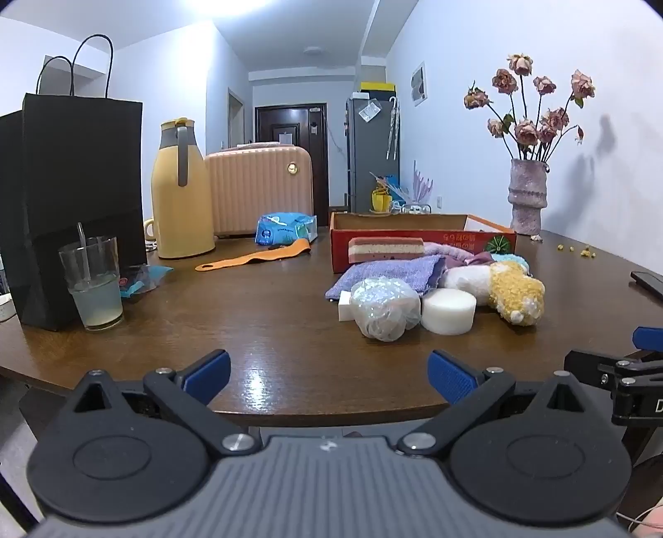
estimated depth of the pink case at (259, 186) - 29.8 inches.
the surface at (356, 50) depth value - 131.0 inches.
the soft ball at (383, 308) vs the striped sponge at (385, 248) farther - The striped sponge.
camera-to-white round sponge at (448, 311) distance - 11.4 inches.
depth of the black paper bag at (74, 198) - 12.0 inches.
relative depth the red cardboard box at (340, 251) wrt the yellow plush toy at (517, 296) - 7.7 inches.
the yellow jug at (178, 194) distance to camera - 22.4 inches.
